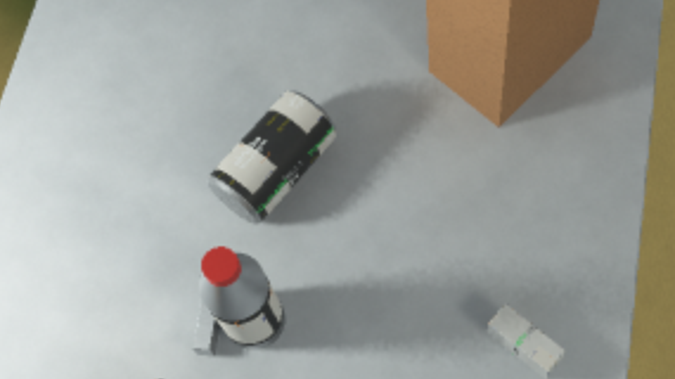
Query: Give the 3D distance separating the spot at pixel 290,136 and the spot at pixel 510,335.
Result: 27.8 centimetres.
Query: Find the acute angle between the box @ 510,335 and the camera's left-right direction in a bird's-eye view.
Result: 43 deg.
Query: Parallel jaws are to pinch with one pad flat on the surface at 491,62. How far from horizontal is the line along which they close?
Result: 0 deg.
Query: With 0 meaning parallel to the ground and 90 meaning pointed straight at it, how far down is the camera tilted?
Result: 65 deg.
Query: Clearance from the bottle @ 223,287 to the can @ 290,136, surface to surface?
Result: 6.1 centimetres.
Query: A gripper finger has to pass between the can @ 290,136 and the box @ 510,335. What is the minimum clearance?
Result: 23.2 centimetres.
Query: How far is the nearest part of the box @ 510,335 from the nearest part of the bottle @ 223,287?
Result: 19.0 centimetres.
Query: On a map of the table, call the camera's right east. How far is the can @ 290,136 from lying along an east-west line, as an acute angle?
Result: 51 deg.
